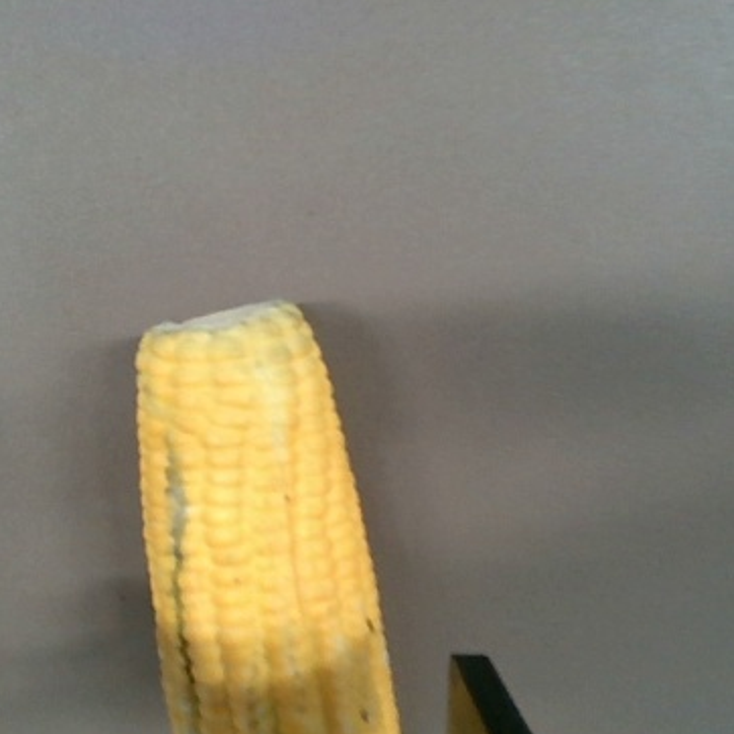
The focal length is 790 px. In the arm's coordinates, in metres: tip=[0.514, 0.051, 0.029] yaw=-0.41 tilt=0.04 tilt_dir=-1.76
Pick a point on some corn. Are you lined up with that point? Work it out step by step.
Corn: at (268, 631)
Spot straight below the gripper: (225, 672)
Offset right in the image: about 0.009 m
Offset up in the image: about 0.016 m
Image right, in the arm's axes = (cos(yaw), sin(yaw)) = (cos(-0.41), sin(-0.41)) = (0.917, -0.399)
Image up, in the arm's axes = (-sin(yaw), cos(yaw)) = (0.399, 0.917)
Move = offset right * image right + offset up * image up = 0.009 * (0.917, -0.399) + 0.016 * (0.399, 0.917) = (0.015, 0.011) m
Target = tip + move = (0.514, 0.051) + (0.015, 0.011) = (0.529, 0.062) m
Length of the move = sqrt(0.015^2 + 0.011^2) = 0.019 m
Lined up (within 0.02 m)? 0.019 < 0.02, so yes
